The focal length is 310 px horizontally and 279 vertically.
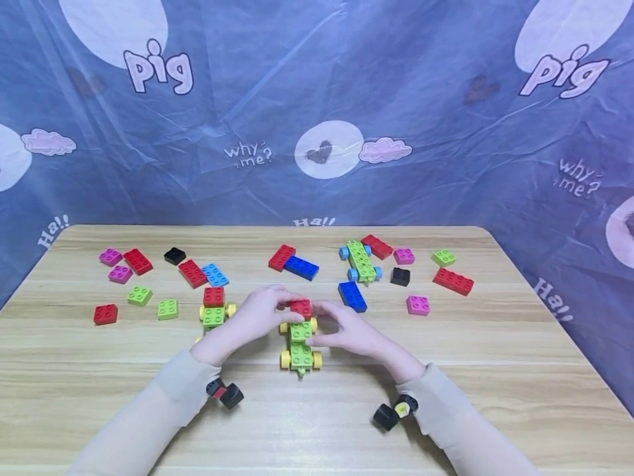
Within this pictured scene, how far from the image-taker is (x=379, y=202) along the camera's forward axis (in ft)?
2.297

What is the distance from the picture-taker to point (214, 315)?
47.0 cm

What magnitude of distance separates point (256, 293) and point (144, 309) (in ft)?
0.817

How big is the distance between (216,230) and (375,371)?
45.3 centimetres

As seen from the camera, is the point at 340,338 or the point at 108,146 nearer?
the point at 340,338

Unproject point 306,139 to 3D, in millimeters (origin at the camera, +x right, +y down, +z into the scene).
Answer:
(-19, -196, 550)

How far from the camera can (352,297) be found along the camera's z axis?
57.2 cm

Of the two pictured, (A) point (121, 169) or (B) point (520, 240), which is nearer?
(A) point (121, 169)

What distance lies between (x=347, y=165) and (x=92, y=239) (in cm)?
57.7

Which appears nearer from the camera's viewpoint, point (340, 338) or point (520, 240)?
point (340, 338)

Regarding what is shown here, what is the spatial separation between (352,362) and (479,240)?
0.444 metres

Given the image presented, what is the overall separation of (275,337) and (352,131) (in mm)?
418

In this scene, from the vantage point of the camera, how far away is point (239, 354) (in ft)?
1.619

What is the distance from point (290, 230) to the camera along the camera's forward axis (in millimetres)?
718

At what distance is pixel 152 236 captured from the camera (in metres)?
0.645

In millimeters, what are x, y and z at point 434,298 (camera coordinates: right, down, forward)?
(214, 125, 612)

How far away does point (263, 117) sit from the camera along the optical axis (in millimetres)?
502

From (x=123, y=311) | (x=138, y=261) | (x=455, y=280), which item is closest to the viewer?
(x=123, y=311)

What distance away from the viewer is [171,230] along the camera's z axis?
67.2 centimetres

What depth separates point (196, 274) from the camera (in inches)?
22.55

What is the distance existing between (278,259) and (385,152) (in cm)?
30.6

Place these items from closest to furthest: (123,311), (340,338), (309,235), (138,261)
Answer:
(340,338) → (123,311) → (138,261) → (309,235)

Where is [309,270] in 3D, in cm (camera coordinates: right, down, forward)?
(-1.7, 7.2, 61.8)
